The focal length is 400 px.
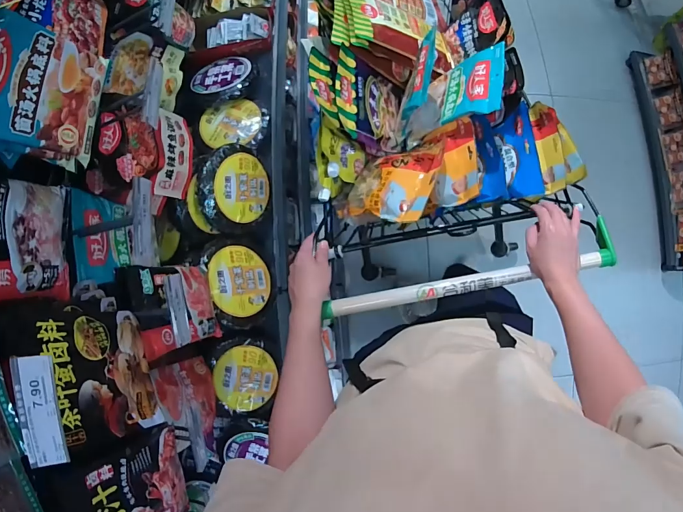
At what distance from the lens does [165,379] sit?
2.164 ft

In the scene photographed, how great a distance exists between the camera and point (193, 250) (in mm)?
899

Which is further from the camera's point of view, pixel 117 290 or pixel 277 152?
pixel 277 152

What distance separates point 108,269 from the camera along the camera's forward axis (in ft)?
1.907

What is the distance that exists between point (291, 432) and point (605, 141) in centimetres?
177.6

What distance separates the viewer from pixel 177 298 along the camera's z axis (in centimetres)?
53.2

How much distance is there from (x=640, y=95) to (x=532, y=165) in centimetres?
138.2

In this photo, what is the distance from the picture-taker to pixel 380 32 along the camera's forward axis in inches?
27.97

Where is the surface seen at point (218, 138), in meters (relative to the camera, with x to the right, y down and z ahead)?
(-0.306, -0.295, 0.932)

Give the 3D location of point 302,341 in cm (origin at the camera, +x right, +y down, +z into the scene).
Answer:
(-5.6, 12.1, 56.4)

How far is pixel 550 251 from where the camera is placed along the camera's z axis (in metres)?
0.546

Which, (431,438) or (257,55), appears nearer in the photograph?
(431,438)

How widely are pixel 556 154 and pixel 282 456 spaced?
2.176 ft

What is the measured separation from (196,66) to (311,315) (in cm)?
84.0

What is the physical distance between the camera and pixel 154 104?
48.2 centimetres

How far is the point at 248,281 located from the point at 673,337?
178.0 centimetres

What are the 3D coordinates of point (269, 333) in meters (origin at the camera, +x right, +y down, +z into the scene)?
(-0.169, 0.179, 0.912)

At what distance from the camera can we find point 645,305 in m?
1.397

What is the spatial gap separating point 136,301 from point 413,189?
0.500 m

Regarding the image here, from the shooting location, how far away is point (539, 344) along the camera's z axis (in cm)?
56.7

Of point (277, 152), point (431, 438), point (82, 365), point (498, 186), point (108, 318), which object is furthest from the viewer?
point (277, 152)

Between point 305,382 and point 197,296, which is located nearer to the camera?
point 305,382

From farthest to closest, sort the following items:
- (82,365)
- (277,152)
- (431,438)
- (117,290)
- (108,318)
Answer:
(277,152) → (117,290) → (108,318) → (82,365) → (431,438)
